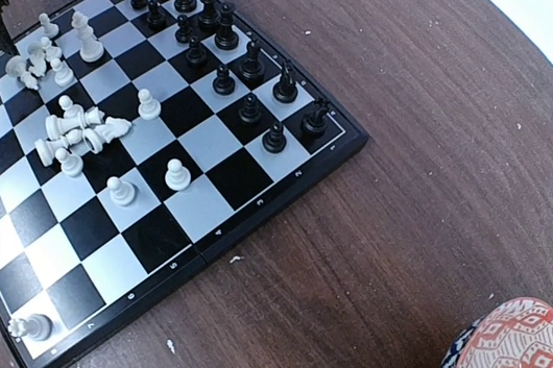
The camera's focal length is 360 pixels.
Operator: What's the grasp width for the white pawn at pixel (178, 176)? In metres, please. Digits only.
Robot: 0.017
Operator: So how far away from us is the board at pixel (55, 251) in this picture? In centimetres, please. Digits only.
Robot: 20.6
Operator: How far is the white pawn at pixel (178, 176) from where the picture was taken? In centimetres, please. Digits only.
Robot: 21.5
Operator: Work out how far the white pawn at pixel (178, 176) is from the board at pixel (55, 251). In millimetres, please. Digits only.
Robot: 94
